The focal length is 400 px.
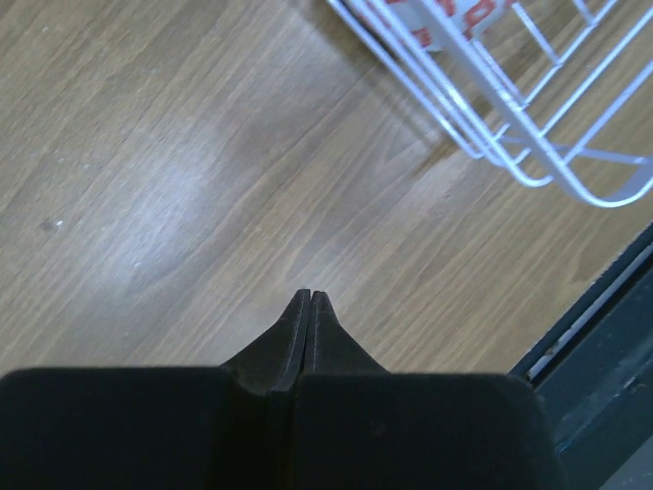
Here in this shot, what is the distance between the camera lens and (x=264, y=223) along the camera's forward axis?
246 mm

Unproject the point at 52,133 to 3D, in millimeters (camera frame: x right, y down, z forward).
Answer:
(-150, -63, 214)

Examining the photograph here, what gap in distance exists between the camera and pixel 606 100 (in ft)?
0.882

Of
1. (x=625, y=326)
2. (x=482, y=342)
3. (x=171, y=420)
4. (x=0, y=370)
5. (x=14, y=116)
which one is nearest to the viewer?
(x=171, y=420)

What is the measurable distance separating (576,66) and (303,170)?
0.634 feet

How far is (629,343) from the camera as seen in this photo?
1.051 feet

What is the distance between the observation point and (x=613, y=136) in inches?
10.86

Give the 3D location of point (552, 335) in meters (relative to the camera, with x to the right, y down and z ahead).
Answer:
(0.174, 0.067, 0.309)

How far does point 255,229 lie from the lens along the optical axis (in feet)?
0.806

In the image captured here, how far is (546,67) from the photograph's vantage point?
256 mm

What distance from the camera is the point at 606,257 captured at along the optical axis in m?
0.298

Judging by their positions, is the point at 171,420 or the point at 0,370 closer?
the point at 171,420

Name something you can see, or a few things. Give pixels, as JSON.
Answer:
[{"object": "white wire dish rack", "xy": [530, 133]}]

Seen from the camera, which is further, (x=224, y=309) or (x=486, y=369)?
(x=486, y=369)

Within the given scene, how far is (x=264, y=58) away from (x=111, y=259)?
147 millimetres

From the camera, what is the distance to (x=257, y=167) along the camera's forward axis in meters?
0.238

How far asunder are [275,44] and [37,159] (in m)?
0.146

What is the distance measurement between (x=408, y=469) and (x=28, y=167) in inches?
10.24
